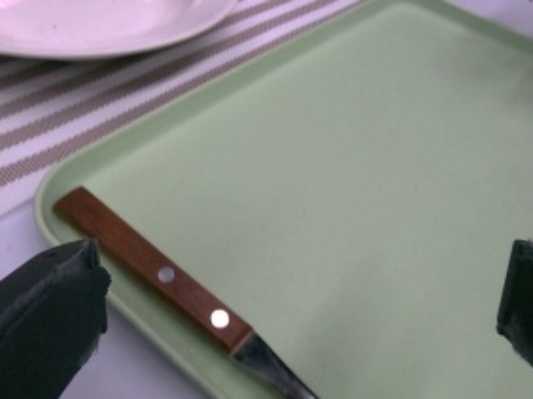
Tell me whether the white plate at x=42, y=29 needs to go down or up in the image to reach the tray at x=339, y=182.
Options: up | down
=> down
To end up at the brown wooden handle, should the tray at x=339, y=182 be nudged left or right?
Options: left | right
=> left
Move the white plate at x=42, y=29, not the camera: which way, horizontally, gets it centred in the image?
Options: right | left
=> right
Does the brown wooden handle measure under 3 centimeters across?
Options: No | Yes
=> Yes
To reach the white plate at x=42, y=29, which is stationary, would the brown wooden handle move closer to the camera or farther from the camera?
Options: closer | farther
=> farther
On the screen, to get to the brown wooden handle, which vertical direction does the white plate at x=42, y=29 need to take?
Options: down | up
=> down
